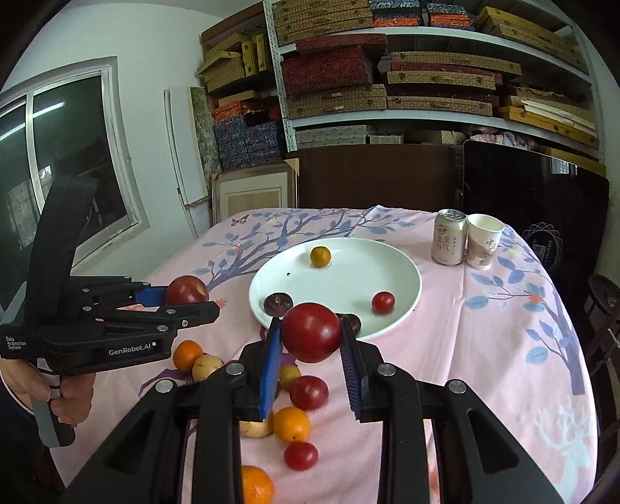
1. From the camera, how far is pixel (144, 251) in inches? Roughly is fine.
Approximately 46 in.
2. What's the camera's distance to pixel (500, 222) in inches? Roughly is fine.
13 in, roughly.
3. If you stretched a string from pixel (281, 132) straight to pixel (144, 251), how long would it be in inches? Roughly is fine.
About 42 in.
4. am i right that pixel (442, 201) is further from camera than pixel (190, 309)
Yes
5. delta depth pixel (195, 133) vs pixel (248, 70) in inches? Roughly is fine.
Roughly 8 in farther from the camera.
